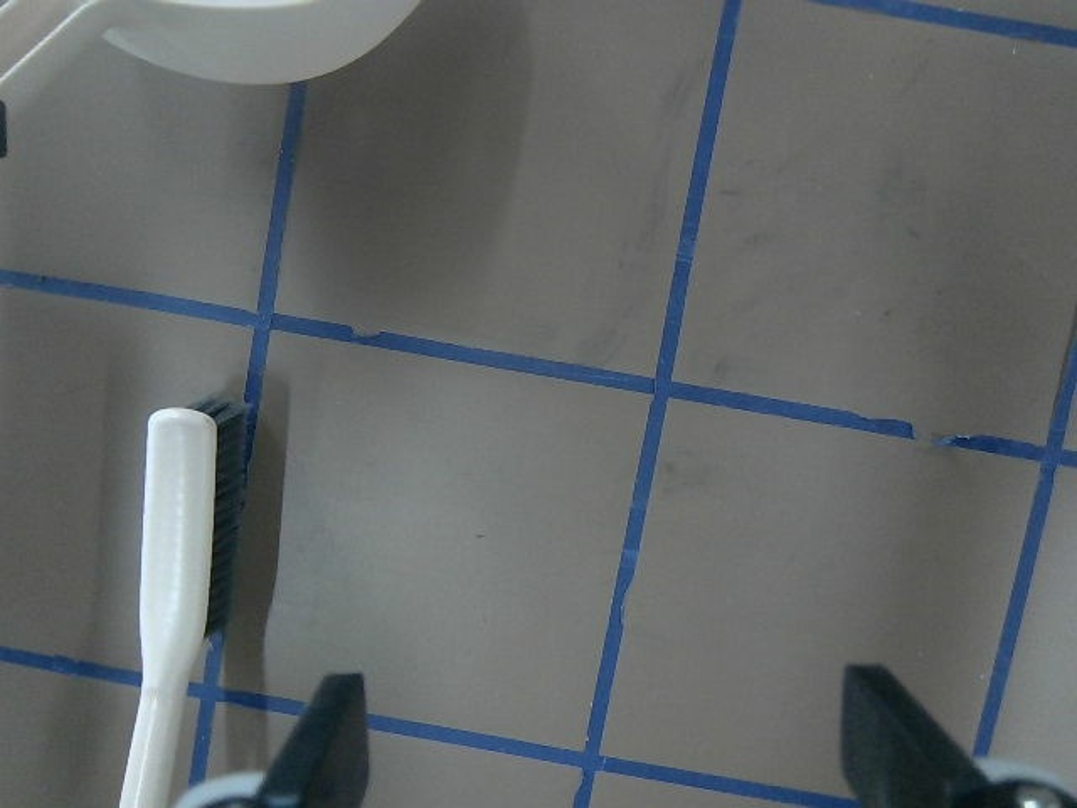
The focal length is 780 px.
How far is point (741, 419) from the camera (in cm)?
46.9
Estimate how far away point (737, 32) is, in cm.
45.0
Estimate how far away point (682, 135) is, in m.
0.456
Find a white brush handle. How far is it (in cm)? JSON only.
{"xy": [180, 441], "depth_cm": 42.1}
